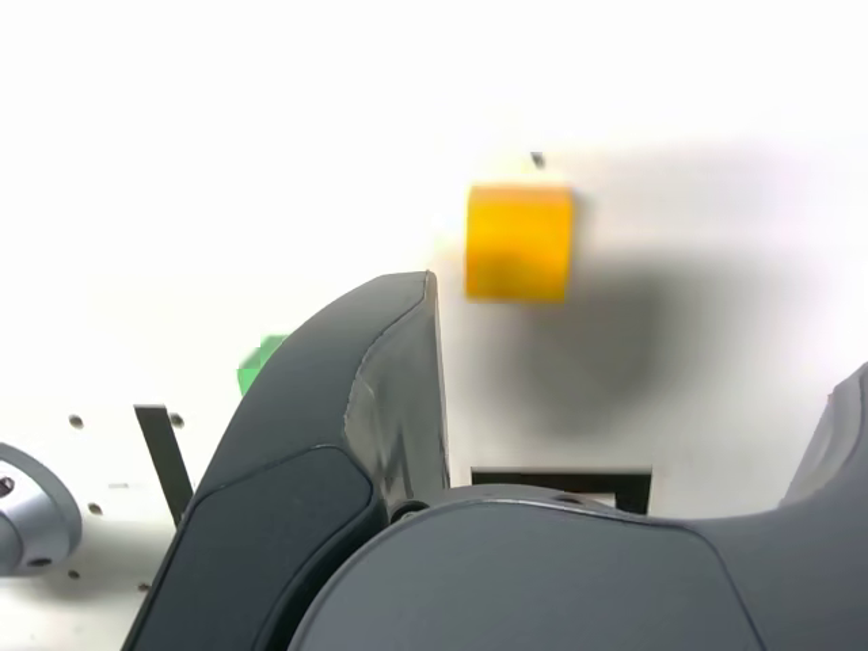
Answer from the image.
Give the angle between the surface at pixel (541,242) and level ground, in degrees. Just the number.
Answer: 6
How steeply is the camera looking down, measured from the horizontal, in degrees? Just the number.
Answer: 67
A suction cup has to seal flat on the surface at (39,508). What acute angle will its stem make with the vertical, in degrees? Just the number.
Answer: 37
